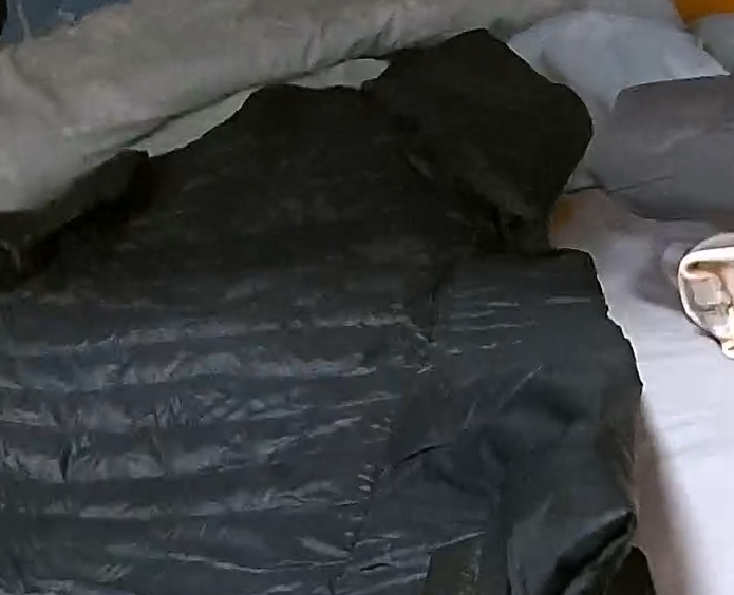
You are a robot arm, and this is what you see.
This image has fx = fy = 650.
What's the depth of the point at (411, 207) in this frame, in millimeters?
580 mm
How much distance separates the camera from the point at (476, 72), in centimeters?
64.1 cm
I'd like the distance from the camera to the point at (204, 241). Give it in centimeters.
61.7 cm
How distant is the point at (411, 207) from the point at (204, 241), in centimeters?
20.2 cm
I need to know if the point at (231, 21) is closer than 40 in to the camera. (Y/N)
Y
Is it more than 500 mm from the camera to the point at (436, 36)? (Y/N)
Y
